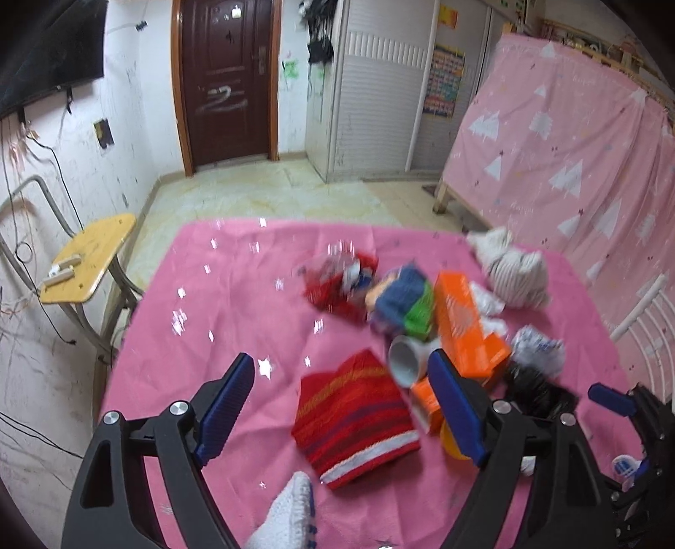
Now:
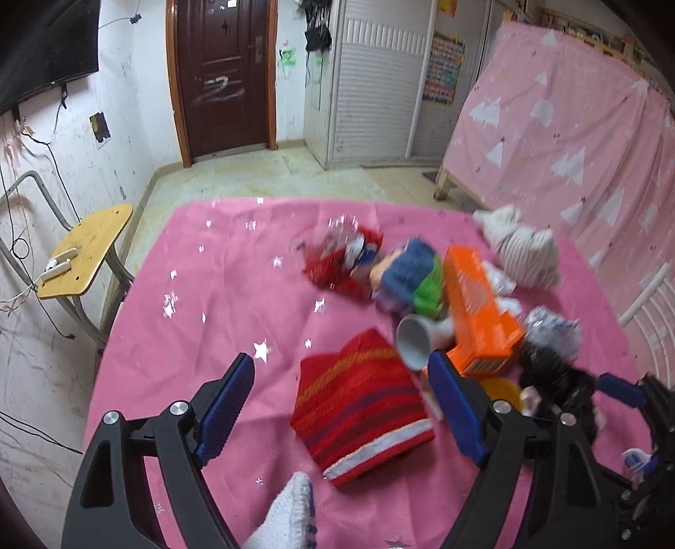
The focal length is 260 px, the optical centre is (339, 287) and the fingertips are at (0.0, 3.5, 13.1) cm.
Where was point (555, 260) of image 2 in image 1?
[544, 281]
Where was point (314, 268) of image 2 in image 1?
[314, 291]
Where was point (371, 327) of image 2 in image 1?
[365, 348]
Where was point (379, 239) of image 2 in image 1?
[375, 264]
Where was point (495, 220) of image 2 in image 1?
[487, 242]
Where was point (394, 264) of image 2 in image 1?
[387, 291]
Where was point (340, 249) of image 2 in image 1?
[338, 275]
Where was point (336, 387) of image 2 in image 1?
[333, 402]
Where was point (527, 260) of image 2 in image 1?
[516, 283]
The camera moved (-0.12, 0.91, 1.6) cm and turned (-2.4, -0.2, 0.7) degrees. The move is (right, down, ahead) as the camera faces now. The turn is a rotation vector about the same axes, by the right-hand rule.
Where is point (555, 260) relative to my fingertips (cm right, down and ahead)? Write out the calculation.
Same point in image 1: (544, 281)
Lens distortion: too large to triangulate
Depth by eye ≈ 18.3 cm
Right of the camera ≈ 20.8 cm
Down from the camera ≈ -2.6 cm
Offset = (right, down, depth) - fingertips = (20.8, -2.6, 18.3) - (0.0, 3.5, 13.1) = (20.8, -6.1, 5.2) cm
Between the fingers? no
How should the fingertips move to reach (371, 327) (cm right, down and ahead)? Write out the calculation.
Same point in image 1: (365, 348)
Lens distortion: small
With the camera's turn undone = (365, 348) rotated by (2.4, 0.2, -0.7) degrees = (366, 336)
Shift in y = 336 - 327 = 9 px, too small to triangulate
Depth by eye ≈ 15.9 cm
Right of the camera = (x - centre x) × depth / focal length = (371 - 339) × 15.9 / 260 = 2.0 cm
Down from the camera = (y - centre y) × depth / focal length = (327 - 287) × 15.9 / 260 = 2.4 cm
Offset = (right, down, depth) - fingertips = (2.0, 2.4, 15.9) - (0.0, 3.5, 13.1) = (2.0, -1.1, 2.8) cm
Between the fingers? no
